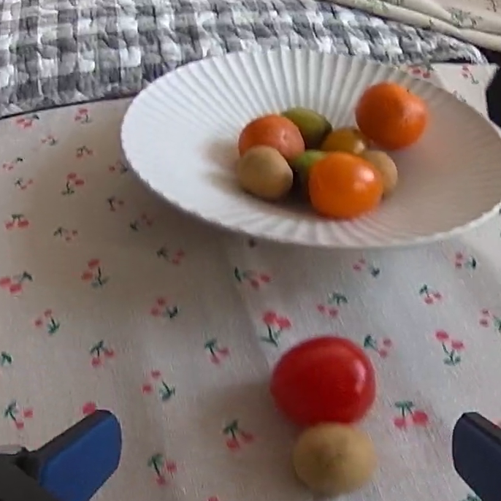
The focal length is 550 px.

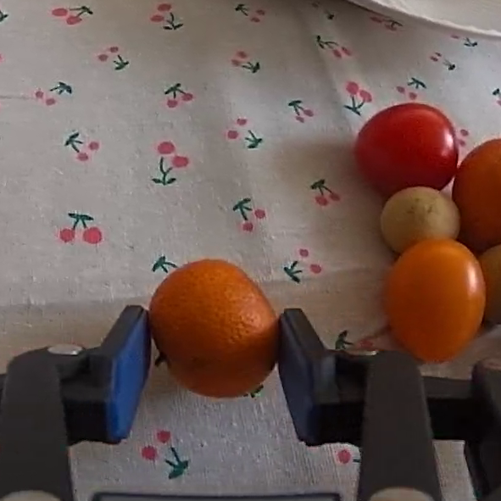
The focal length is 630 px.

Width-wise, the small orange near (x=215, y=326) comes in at 2.8cm.
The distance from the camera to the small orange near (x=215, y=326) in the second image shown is 13.8cm.
